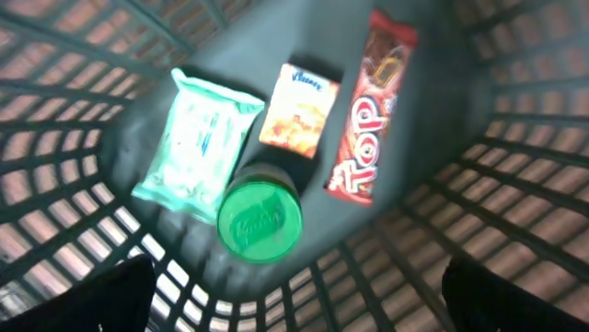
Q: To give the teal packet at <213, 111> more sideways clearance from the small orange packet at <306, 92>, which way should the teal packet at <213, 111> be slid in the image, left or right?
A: left
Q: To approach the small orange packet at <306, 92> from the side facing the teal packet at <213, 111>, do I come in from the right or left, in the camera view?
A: left
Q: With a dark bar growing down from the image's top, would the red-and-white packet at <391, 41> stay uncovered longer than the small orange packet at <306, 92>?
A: no
